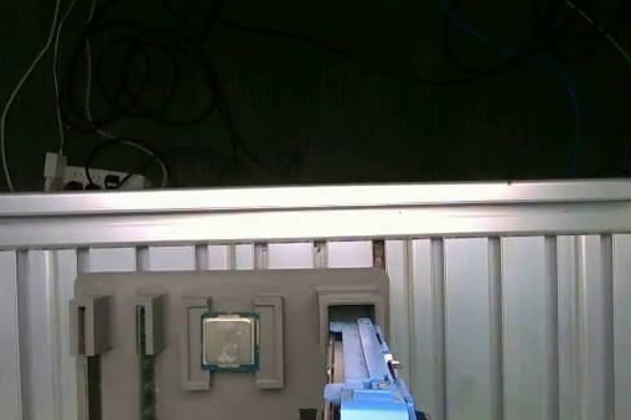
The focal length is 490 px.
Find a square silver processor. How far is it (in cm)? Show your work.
Position in the image: (231, 347)
Opposite edges: (230, 314), (230, 371)
Apparent span = 371 - 314 = 57 px
True span ≈ 3.6 cm
Depth = focal length * true span / apparent span = 490 * 3.6 / 57 = 30.9 cm
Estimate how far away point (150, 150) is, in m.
1.150
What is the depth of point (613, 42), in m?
1.192
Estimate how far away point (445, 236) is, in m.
0.336
